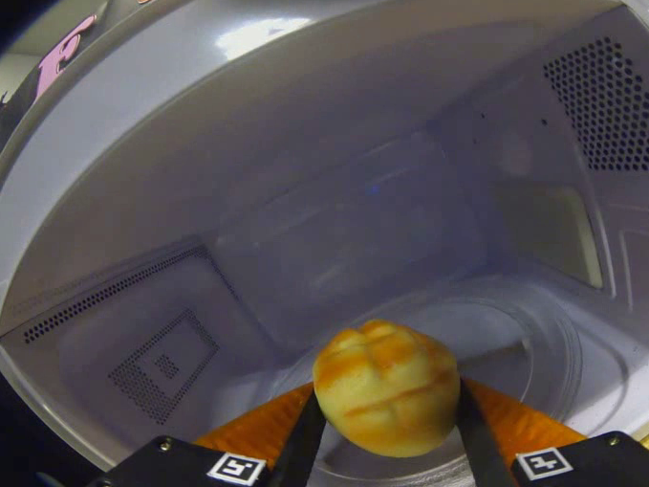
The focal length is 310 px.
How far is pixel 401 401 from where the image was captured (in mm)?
92

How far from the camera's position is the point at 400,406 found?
0.299 ft

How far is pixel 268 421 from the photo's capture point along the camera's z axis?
9.7 centimetres

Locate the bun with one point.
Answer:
(387, 387)

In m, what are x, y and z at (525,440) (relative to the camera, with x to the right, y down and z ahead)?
(0.057, 0.068, 0.061)

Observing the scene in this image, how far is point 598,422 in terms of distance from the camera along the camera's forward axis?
8.1cm

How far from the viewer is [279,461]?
72mm

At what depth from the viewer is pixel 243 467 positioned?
0.205 ft

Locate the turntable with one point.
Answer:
(533,354)

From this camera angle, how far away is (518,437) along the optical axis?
0.209 feet

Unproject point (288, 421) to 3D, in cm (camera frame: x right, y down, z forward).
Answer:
(-1.7, 7.4, 9.8)

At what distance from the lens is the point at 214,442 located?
0.080 m
